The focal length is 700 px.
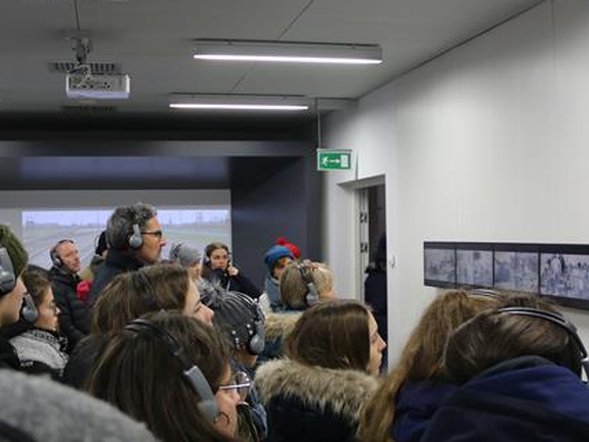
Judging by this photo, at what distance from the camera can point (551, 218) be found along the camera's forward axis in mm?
4959

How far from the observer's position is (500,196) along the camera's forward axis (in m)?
5.60

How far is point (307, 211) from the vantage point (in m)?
9.08

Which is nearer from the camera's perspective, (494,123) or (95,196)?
(494,123)

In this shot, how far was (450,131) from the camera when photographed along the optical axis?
6440mm

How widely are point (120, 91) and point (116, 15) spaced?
0.58m

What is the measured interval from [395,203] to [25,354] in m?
5.75

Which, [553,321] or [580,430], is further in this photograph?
[553,321]

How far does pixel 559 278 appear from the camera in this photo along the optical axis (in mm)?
4812

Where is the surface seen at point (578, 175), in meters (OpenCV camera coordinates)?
(1.90, -0.30, 4.67)

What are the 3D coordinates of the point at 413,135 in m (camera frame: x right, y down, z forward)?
(1.22, -0.87, 7.21)

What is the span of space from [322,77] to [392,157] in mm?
1171

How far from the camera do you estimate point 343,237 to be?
940cm

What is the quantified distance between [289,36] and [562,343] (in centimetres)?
482

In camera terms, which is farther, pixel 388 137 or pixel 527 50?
pixel 388 137

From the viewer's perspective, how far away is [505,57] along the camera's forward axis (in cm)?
550

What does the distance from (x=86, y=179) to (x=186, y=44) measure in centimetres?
558

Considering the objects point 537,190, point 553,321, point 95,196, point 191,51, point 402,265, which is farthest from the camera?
point 95,196

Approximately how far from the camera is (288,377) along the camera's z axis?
6.43ft

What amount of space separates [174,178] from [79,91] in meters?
5.95

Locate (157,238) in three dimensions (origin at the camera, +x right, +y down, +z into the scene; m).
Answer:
(-0.66, 0.09, 3.39)

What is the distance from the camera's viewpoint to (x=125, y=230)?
10.8 ft

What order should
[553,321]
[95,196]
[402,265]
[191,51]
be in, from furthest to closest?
[95,196]
[402,265]
[191,51]
[553,321]
